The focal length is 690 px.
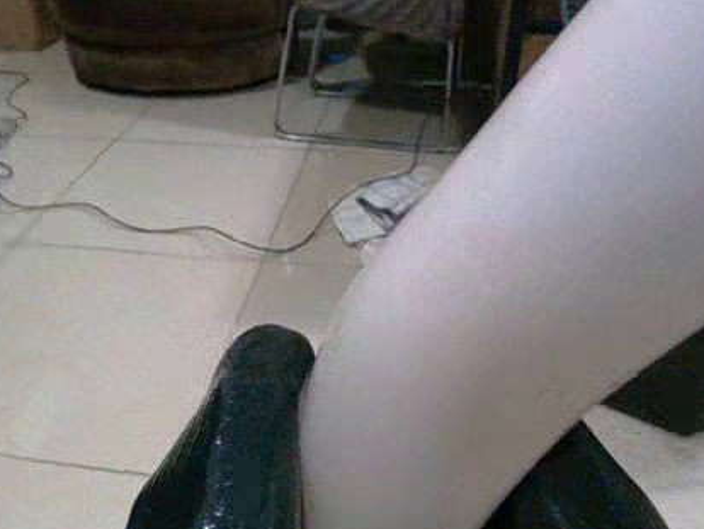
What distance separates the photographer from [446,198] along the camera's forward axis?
62 mm

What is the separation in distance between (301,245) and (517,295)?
121.3cm

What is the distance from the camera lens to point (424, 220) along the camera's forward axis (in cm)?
6.3

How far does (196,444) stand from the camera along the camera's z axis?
0.06m

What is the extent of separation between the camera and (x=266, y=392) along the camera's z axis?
6.7 centimetres

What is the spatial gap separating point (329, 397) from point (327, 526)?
13 millimetres

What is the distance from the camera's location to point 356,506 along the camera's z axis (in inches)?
2.50

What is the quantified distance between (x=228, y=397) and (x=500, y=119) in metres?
0.04

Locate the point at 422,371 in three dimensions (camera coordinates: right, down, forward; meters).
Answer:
(0.006, 0.009, 0.059)

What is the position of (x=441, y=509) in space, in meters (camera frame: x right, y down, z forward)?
(0.008, 0.022, 0.062)

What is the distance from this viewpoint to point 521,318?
0.186ft

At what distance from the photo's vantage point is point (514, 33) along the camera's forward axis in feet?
3.12

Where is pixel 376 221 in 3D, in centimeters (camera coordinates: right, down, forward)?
(4.4, -7.7, 127.7)

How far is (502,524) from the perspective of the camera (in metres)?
0.06

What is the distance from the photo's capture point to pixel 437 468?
0.06 metres

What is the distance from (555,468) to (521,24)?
96.4cm

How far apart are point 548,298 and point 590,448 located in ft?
0.07
